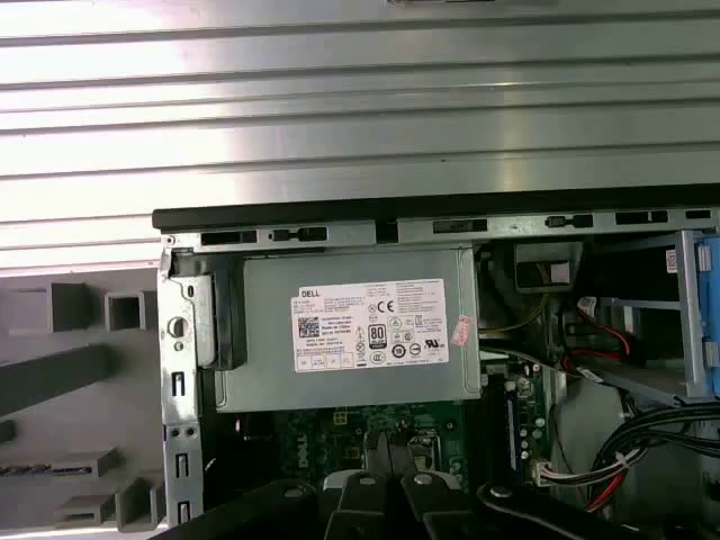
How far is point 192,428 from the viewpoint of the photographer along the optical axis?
0.208 m

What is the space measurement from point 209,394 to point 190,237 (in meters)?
0.077

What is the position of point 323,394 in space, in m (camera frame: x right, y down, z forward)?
(-0.017, 0.059, 0.223)

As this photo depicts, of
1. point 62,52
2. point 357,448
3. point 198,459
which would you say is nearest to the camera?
point 198,459

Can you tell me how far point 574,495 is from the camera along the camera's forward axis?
34.1cm

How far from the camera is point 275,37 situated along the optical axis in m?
0.386

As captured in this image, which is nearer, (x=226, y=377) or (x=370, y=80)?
(x=226, y=377)

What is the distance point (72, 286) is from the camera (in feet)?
1.168

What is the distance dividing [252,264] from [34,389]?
0.603ft

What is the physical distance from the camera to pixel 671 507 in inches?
15.05

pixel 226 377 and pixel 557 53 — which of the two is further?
pixel 557 53

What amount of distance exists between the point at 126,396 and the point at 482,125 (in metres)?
0.381

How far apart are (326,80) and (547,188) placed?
0.702ft

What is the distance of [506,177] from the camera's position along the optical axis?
38.8 cm

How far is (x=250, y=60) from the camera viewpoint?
15.16 inches

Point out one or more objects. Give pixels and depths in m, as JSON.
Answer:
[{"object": "power-supply box", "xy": [350, 326], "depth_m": 0.224}, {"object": "dark strip", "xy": [51, 468], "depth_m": 0.350}]

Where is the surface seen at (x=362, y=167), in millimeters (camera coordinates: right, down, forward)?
(4, -94, 385)

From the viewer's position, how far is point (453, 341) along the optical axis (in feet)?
0.737
